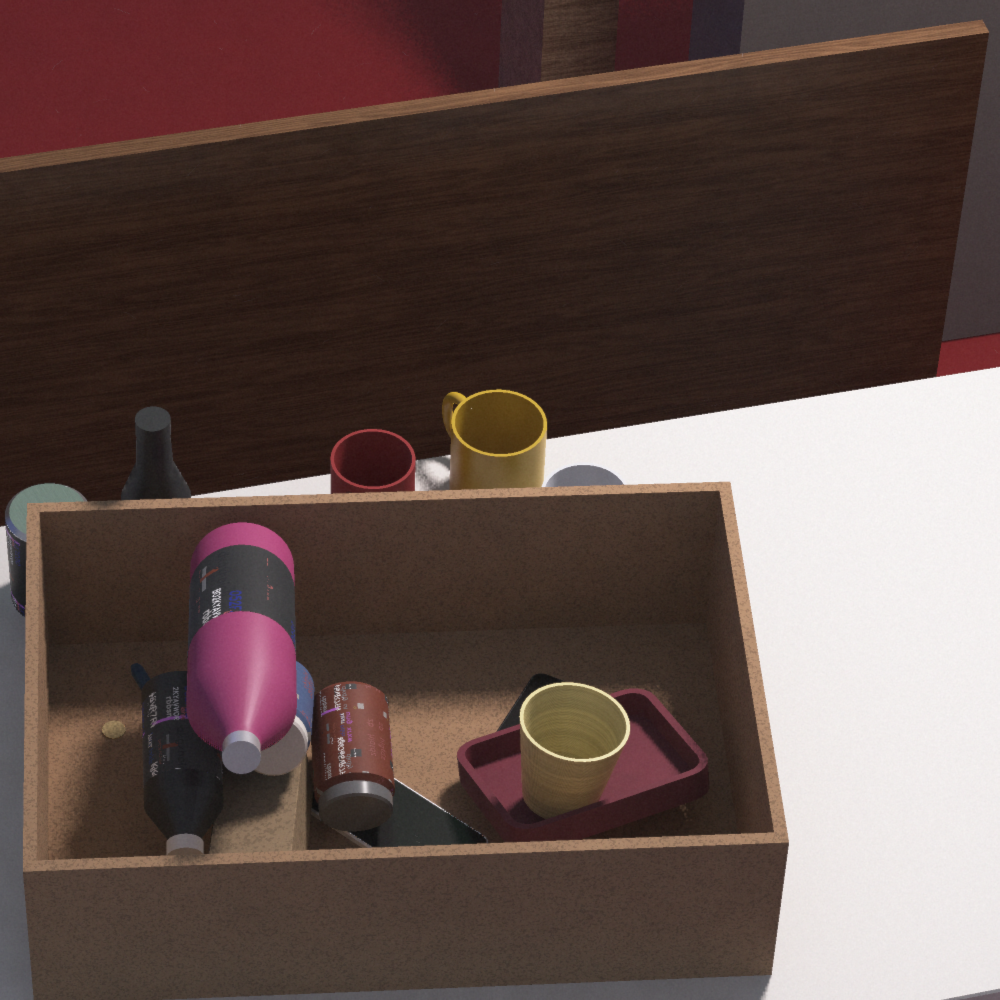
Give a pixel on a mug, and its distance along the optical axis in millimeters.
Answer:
(495,440), 3623 millimeters

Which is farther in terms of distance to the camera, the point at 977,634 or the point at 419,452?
the point at 419,452

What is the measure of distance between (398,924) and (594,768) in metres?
0.211

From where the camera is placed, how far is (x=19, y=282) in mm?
3735

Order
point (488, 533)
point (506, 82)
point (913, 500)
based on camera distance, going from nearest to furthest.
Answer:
point (488, 533) < point (913, 500) < point (506, 82)

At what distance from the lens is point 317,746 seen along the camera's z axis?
3306mm

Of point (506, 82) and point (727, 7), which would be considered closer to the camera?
point (727, 7)

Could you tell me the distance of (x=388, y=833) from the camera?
3.315 metres

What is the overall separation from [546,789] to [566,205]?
2.599ft

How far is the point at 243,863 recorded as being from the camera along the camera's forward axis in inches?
121.42

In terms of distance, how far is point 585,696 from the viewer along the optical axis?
3.283 metres

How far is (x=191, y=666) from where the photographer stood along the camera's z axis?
317.0 cm

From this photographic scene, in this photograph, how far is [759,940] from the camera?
10.510 ft

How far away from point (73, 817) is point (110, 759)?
7.0 centimetres

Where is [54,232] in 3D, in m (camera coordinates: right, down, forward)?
(-0.417, -0.250, 3.702)

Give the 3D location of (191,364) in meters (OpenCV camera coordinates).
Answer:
(-0.301, -0.132, 3.867)

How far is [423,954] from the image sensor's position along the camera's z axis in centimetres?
318.3

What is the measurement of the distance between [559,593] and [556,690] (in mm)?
201
